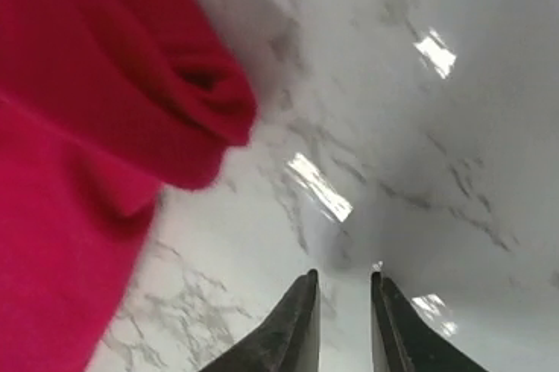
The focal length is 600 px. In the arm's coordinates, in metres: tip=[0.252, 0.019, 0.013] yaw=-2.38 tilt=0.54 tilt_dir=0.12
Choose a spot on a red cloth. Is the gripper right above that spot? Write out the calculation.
Red cloth: pixel (53, 78)
Where the gripper would land: (355, 277)
Error right in the image ≈ -0.040 m
Error up in the image ≈ 0.061 m
Image right, in the arm's axes = (cos(yaw), sin(yaw)) = (cos(-2.38), sin(-2.38)) = (-0.724, -0.690)
Image up, in the arm's axes = (-sin(yaw), cos(yaw)) = (0.690, -0.724)
Move = error right × image right + error up × image up = -0.040 × (-0.724, -0.690) + 0.061 × (0.690, -0.724) = (0.071, -0.017) m
Target = tip + move = (0.252, 0.019) + (0.071, -0.017) = (0.323, 0.002) m
Distance to move = √(0.071² + (-0.017)²) = 0.073 m
Lined up (within 0.02 m)? 0.073 ≥ 0.02, so no
